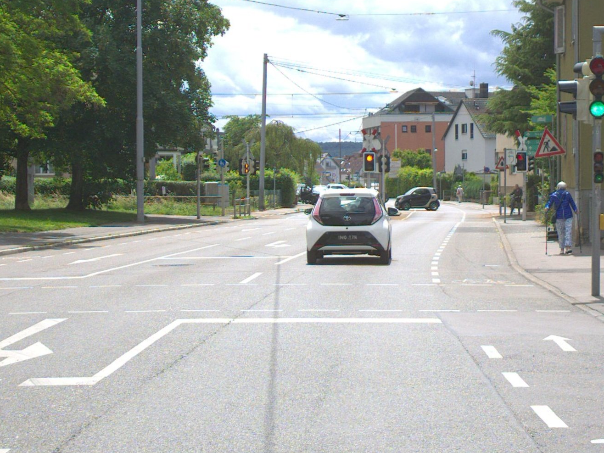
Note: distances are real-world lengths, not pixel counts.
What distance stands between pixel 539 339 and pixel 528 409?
5368 millimetres

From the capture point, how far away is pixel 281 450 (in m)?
9.44

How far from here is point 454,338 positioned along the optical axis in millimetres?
16519

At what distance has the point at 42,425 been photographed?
10.5 m

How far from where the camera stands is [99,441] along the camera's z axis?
32.2 ft

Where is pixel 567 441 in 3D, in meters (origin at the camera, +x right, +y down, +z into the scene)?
(1.62, 1.30, 9.63)

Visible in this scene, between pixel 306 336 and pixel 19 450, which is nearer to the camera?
pixel 19 450

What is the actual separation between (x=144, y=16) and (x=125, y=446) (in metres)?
63.0

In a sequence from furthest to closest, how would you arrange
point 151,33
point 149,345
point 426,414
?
point 151,33, point 149,345, point 426,414

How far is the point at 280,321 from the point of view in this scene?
1866cm

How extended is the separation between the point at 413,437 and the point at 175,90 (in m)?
57.8

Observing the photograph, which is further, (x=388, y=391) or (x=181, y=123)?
(x=181, y=123)

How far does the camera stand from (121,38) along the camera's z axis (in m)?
64.2

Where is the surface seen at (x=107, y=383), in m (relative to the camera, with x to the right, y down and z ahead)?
(-1.56, 1.26, 12.69)

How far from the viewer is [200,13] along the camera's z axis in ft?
225

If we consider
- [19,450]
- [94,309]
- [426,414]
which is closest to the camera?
[19,450]

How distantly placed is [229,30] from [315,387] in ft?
199

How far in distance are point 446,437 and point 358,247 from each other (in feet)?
65.8

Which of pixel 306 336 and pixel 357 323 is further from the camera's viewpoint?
pixel 357 323

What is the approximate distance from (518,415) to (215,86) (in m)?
61.0

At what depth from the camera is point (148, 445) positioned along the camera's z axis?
9676mm

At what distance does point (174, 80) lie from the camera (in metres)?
66.8

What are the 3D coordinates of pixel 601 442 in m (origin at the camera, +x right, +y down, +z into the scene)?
(1.81, 1.30, 9.51)
